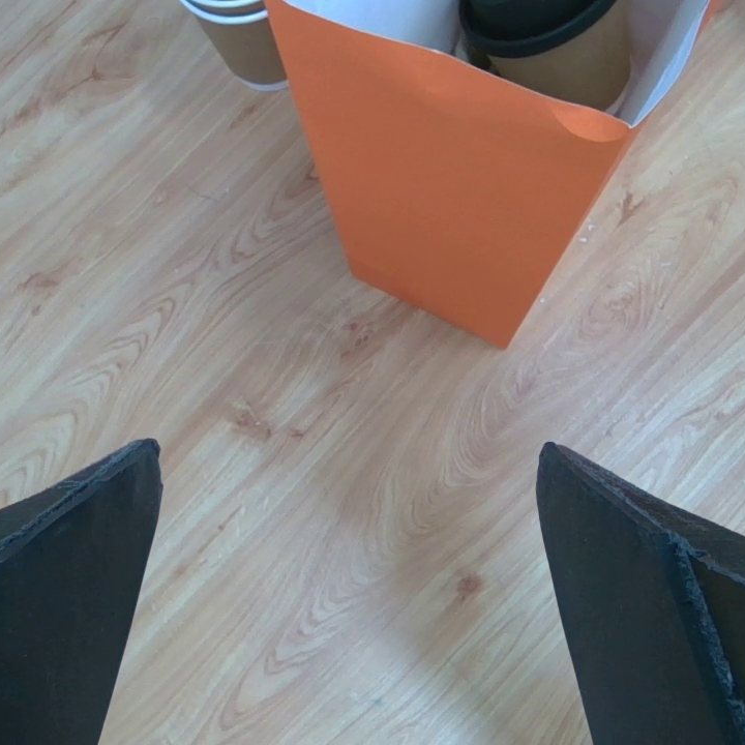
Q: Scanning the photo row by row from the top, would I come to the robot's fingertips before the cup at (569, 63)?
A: No.
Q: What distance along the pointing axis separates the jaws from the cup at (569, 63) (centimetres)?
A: Something like 27.0 centimetres.
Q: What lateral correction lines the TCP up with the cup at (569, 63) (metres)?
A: Just about 0.113 metres to the right.
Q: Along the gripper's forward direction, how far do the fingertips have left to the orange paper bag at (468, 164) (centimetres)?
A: The orange paper bag at (468, 164): 11.7 centimetres.
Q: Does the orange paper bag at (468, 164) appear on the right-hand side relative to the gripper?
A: Yes
